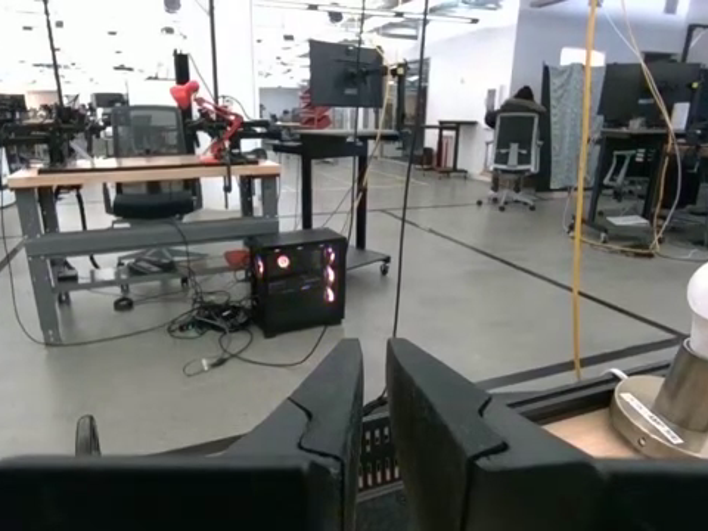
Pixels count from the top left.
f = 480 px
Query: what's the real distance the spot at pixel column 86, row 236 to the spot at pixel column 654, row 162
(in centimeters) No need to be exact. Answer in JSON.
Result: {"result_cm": 422}
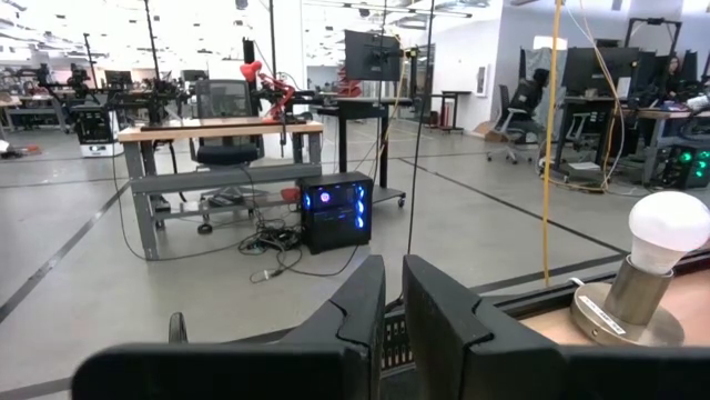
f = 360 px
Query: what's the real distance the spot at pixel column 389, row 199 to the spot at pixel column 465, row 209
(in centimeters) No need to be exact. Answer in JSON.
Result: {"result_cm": 70}
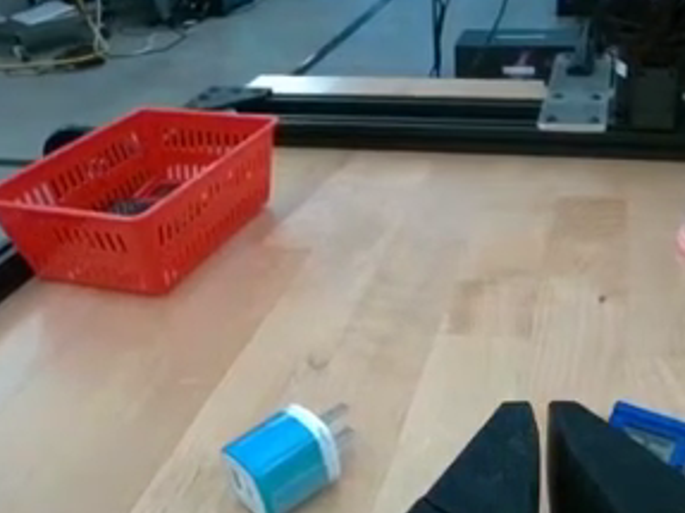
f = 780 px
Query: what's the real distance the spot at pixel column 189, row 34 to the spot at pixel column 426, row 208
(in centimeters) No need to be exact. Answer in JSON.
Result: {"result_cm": 399}
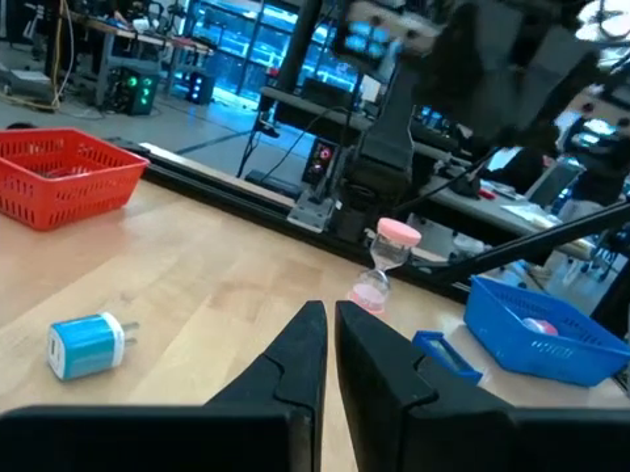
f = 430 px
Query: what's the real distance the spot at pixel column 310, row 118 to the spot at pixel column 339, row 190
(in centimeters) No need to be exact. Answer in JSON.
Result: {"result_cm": 44}
